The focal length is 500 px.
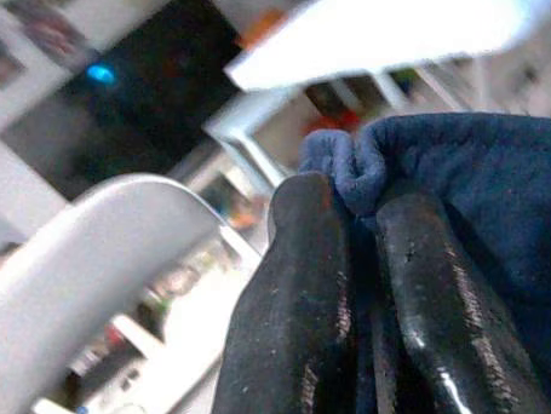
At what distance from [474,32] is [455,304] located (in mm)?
361

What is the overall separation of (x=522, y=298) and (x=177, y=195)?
0.78m

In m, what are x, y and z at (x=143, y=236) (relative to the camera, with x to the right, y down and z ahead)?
(-0.214, 0.048, 0.831)

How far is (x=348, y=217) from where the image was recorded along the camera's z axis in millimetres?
81

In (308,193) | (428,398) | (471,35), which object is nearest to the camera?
(428,398)

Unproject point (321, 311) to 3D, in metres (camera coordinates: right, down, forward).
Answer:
(0.006, 0.013, 0.060)

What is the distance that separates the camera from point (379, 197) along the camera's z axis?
8.5cm

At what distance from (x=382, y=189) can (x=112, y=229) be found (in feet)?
2.64

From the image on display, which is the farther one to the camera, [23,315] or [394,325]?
[23,315]

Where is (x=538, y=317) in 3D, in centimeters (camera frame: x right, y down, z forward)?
(4.9, 2.1, 8.9)

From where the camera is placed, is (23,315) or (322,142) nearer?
(322,142)

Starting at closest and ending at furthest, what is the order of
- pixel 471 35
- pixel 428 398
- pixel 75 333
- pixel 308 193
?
pixel 428 398 → pixel 308 193 → pixel 471 35 → pixel 75 333

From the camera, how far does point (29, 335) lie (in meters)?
0.81

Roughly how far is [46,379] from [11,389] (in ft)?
0.16

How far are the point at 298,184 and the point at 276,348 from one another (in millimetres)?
34

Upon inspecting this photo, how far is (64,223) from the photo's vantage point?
85.7 centimetres

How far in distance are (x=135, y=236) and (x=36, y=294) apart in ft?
0.57

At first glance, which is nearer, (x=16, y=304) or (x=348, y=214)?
(x=348, y=214)

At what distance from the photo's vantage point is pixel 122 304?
82.8 centimetres

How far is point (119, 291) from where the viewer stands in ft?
2.69

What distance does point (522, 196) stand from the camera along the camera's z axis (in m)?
0.09

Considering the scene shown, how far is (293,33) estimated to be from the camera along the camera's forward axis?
947 millimetres

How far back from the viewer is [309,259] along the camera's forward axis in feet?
0.22
